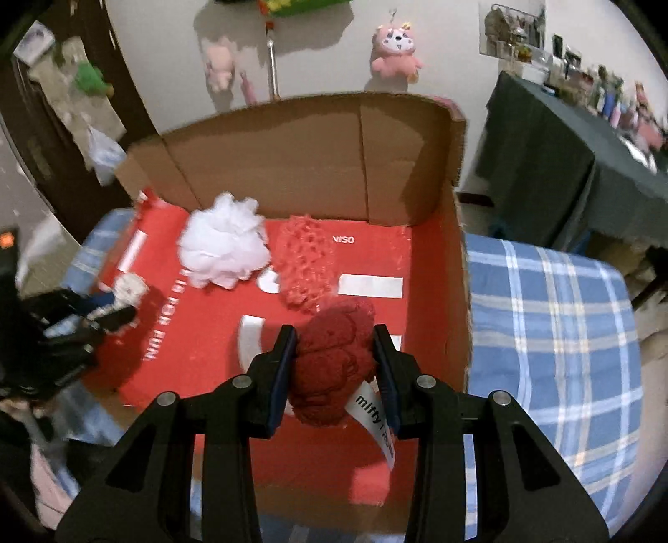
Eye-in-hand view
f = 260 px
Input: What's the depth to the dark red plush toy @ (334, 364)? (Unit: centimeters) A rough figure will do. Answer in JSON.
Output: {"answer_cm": 9}
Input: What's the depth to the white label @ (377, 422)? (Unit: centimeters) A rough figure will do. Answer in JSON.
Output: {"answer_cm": 9}
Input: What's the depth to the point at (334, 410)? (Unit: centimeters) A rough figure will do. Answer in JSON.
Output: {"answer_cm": 9}
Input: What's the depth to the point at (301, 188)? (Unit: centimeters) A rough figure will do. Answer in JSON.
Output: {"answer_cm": 25}
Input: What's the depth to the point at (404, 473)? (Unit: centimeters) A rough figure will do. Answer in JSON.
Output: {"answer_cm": 13}
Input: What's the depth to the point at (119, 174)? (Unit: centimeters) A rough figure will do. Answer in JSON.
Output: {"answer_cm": 22}
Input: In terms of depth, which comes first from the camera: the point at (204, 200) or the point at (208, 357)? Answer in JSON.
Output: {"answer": "point at (208, 357)"}
